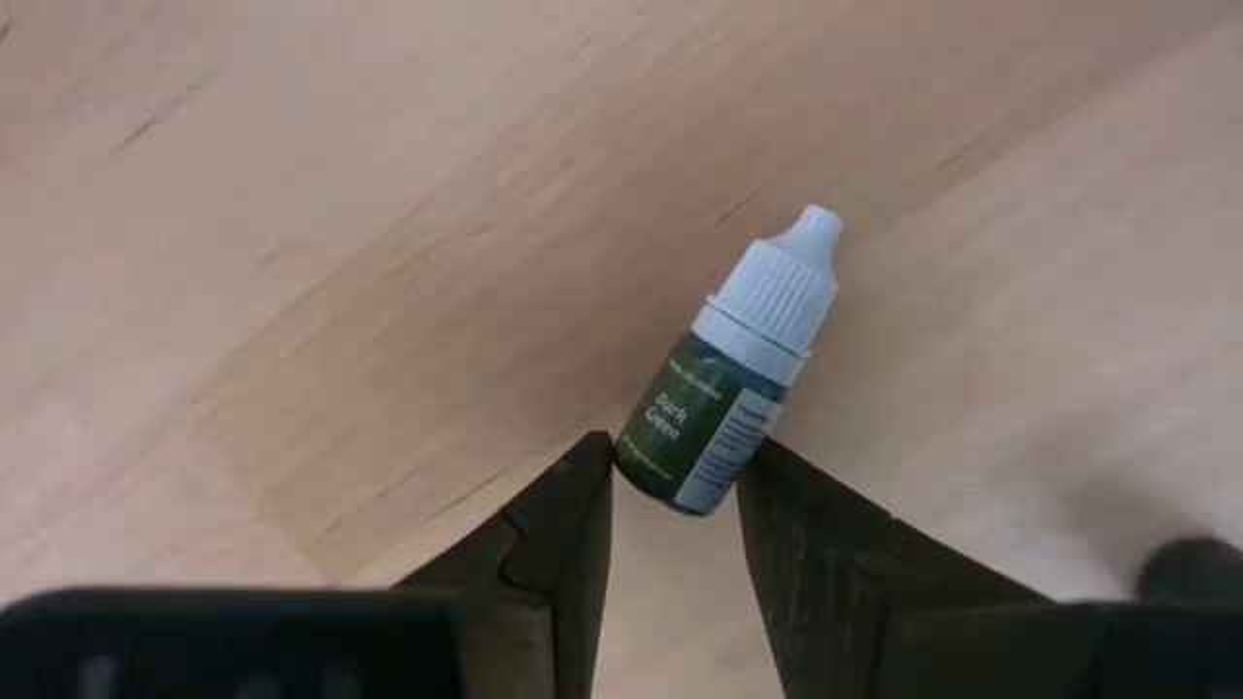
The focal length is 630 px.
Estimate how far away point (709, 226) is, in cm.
10.5
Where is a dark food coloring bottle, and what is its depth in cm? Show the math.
Location: (705, 414)
Edge pixels: (652, 496), (832, 214)
Apparent size = √((832 − 652)² + (496 − 214)²) = 335 px
True size ≈ 5.1 cm
Distance = focal length × true size / apparent size = 630 × 5.1 / 335 = 9.6 cm
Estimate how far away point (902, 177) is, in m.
0.101
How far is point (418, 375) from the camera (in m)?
0.115
